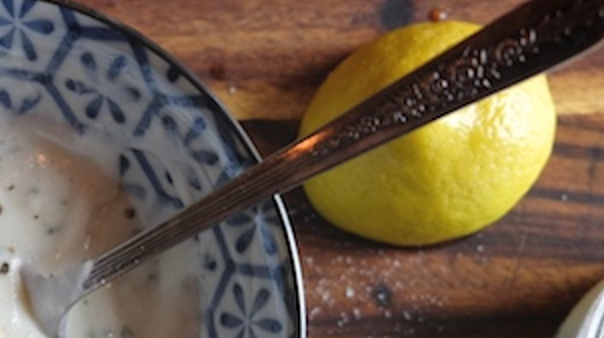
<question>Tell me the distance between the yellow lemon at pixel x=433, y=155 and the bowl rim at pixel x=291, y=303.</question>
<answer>53 millimeters</answer>
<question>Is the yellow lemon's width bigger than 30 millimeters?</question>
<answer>yes</answer>
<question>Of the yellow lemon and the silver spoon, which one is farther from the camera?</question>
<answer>the yellow lemon</answer>
